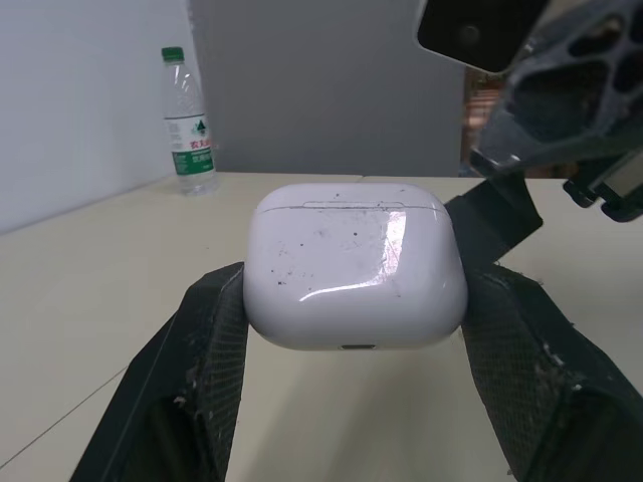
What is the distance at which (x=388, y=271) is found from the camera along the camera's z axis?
0.268ft

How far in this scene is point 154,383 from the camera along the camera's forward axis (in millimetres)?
60

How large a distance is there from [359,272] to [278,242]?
1.9 cm

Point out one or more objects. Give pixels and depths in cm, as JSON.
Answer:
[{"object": "white earbud case", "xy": [356, 265], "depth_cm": 8.3}]

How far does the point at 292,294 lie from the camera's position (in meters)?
0.081

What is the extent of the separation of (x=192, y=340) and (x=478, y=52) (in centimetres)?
12.3

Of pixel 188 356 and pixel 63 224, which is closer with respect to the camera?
pixel 188 356

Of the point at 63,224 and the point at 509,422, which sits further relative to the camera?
the point at 63,224

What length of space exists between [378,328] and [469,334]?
0.023 m

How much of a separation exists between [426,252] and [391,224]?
0.010m

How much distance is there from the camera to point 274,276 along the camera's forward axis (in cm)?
8.3

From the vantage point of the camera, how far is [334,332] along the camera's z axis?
82 millimetres

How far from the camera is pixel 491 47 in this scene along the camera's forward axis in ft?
0.407

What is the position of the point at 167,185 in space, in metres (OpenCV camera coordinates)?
(-0.285, -0.103, 0.719)

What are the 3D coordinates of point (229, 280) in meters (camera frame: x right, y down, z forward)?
(-0.020, 0.008, 0.084)

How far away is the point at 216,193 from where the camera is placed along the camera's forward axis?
0.639m

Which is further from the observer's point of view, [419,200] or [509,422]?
[419,200]

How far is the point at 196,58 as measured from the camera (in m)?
0.789
